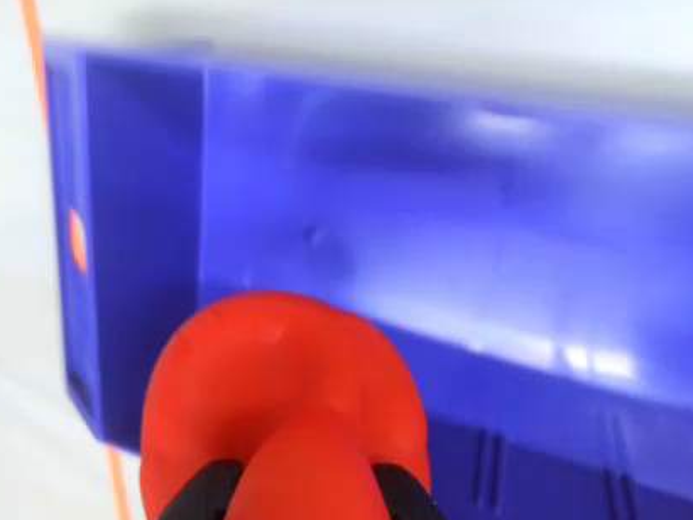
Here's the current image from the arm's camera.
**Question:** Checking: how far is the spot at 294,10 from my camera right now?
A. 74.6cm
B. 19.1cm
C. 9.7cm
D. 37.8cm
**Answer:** B.

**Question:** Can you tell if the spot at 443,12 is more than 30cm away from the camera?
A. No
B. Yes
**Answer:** A.

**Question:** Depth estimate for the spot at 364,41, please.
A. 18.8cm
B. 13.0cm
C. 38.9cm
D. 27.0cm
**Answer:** A.

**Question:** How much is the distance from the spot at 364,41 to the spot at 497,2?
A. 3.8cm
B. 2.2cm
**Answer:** A.

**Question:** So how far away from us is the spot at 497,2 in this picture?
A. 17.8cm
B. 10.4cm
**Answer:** A.

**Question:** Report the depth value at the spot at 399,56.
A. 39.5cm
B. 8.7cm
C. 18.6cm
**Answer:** C.

